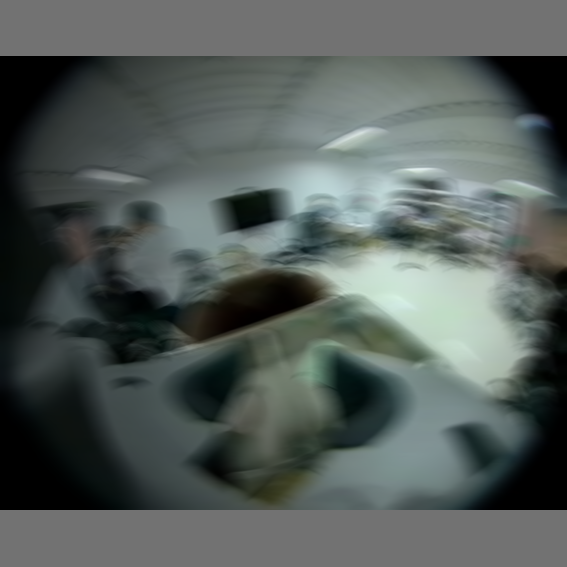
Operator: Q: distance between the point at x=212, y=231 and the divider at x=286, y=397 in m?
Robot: That's roughly 3.25 meters.
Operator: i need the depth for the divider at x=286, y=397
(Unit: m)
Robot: That's 0.15 meters.
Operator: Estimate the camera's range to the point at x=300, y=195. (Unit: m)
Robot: Around 2.84 meters.
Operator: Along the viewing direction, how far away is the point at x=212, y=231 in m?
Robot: Its depth is about 2.67 meters.
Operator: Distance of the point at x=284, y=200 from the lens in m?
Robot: Maybe 2.80 meters.
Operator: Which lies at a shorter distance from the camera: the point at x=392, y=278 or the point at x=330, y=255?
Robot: Going with the point at x=392, y=278.
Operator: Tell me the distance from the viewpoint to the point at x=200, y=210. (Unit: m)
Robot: 2.41 meters.
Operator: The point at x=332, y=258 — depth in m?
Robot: It's roughly 3.15 meters from the lens.
